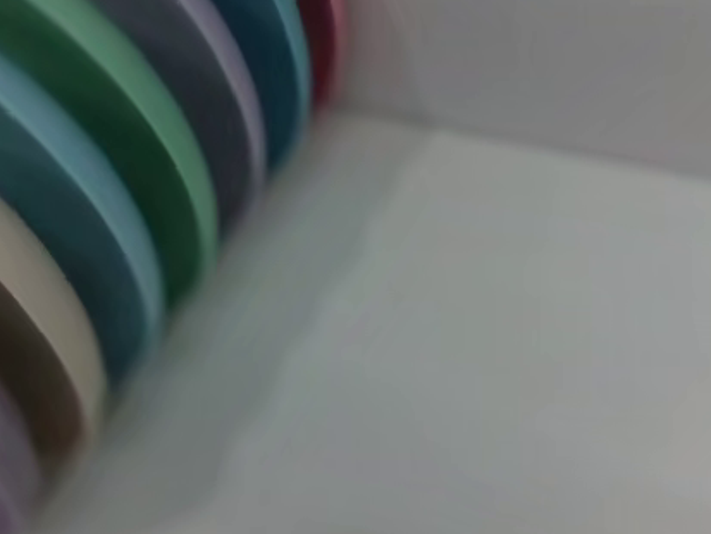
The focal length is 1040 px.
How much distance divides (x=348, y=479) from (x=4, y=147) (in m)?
0.17

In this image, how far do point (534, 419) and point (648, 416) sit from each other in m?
0.04

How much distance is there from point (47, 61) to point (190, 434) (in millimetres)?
162

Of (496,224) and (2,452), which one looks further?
(496,224)

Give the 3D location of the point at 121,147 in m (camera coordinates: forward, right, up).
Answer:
(0.340, -0.076, 0.039)

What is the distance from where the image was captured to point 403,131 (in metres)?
0.49

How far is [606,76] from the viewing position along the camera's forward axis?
1.359 feet

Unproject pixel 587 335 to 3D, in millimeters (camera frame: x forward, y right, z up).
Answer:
(402, 89, -26)

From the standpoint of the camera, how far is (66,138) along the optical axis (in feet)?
1.05

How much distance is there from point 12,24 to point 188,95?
0.07m

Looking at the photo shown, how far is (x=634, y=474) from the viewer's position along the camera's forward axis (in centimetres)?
36.2

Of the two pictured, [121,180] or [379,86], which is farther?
[379,86]

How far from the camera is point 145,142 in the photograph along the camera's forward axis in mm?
339

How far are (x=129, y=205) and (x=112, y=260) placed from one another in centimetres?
1.9

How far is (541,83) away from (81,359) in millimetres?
220

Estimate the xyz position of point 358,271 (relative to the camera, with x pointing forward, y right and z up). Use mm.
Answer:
(450, 1, -2)

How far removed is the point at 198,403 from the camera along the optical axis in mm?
424

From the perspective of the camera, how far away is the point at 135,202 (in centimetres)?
35.3

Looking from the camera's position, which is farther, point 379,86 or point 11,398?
point 379,86

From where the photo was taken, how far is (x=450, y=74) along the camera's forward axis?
1.476ft

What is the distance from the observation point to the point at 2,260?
0.985 feet
